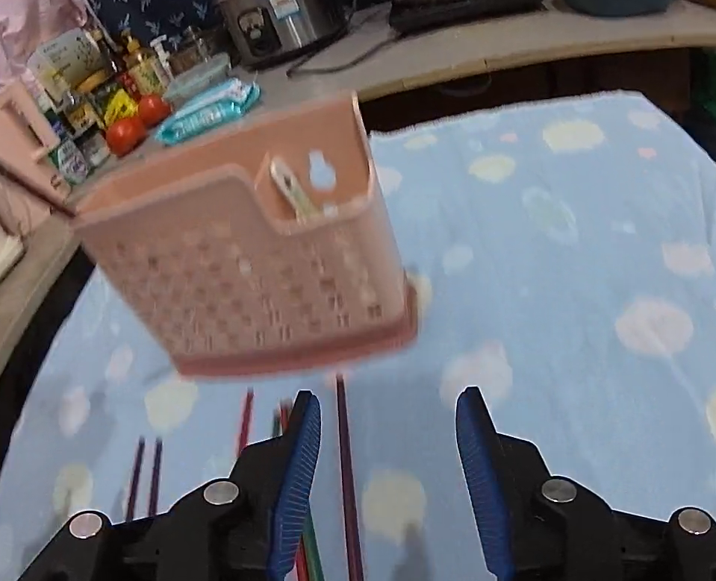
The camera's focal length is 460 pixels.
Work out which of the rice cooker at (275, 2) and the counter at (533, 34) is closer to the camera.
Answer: The counter
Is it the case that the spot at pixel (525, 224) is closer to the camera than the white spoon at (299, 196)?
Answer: Nope
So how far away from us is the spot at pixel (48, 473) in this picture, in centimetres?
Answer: 30.6 cm
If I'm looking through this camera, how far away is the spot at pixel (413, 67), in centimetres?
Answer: 59.5 cm
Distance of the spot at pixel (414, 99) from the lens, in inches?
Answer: 26.4 in
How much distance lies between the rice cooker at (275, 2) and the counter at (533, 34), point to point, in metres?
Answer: 0.495 m
